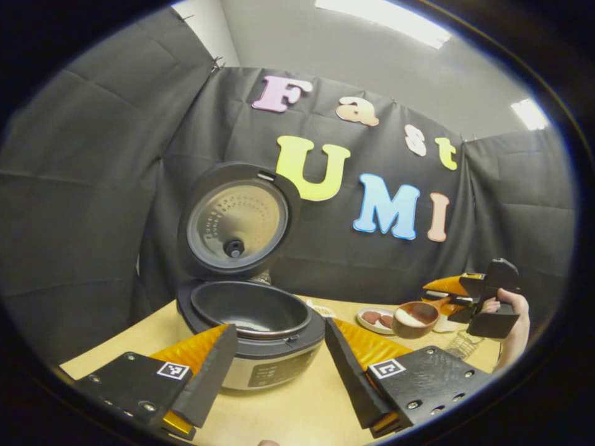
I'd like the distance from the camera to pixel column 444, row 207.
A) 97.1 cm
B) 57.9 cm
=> A)
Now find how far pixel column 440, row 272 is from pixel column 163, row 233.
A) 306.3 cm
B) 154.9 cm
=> B)
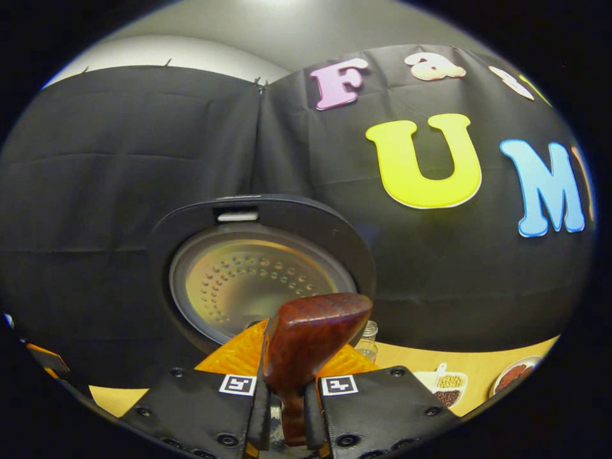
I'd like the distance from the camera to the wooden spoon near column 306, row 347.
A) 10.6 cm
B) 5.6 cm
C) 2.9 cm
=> B)
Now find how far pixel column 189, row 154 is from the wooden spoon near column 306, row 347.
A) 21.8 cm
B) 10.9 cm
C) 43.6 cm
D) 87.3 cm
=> D)
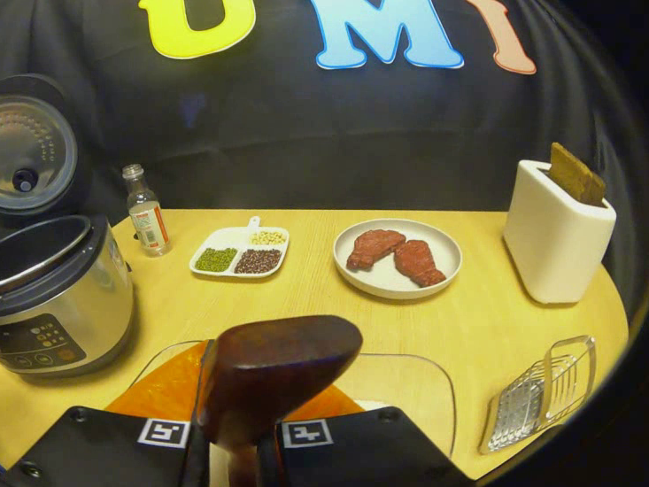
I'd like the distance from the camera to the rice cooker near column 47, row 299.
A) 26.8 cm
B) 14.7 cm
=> B)
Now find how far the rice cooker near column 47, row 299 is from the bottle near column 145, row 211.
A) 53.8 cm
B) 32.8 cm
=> B)
